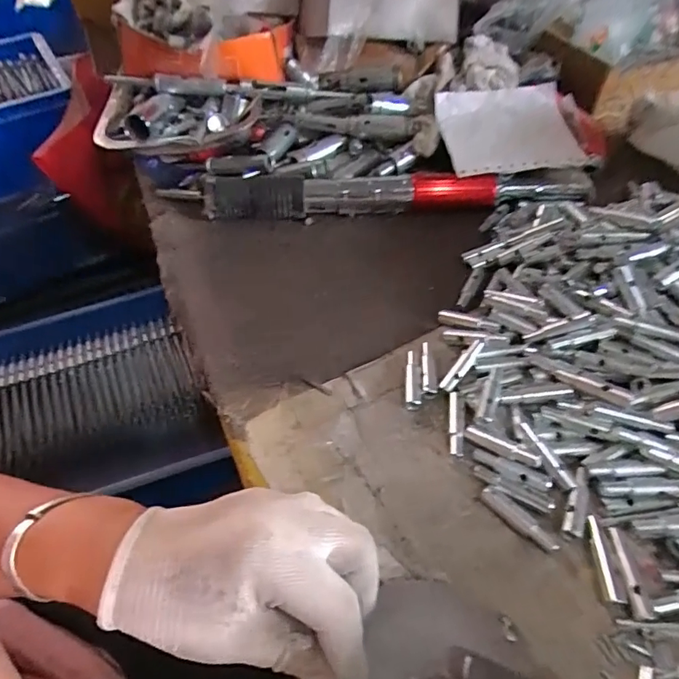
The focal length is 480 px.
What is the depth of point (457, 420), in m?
0.344
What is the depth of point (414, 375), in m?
0.366
